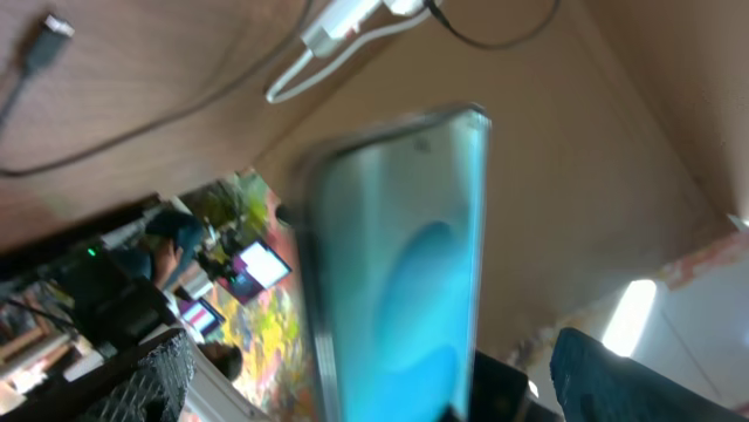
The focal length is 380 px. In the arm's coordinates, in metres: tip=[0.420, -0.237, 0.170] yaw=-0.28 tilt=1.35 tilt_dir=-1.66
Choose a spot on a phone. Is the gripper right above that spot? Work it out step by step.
Phone: pixel (389, 203)
Spot straight below the gripper: (368, 343)
Error right in the image ≈ 0.026 m
Error up in the image ≈ 0.001 m
Image right, in the arm's axes = (cos(yaw), sin(yaw)) = (cos(-0.28), sin(-0.28)) = (0.961, -0.276)
Image up, in the arm's axes = (-sin(yaw), cos(yaw)) = (0.276, 0.961)
Move = error right * image right + error up * image up = 0.026 * (0.961, -0.276) + 0.001 * (0.276, 0.961) = (0.025, -0.006) m
Target = tip + move = (0.420, -0.237) + (0.025, -0.006) = (0.445, -0.243) m
Length of the move = sqrt(0.025^2 + (-0.006)^2) = 0.026 m
Lined up (within 0.02 m)? 0.026 >= 0.02, so no
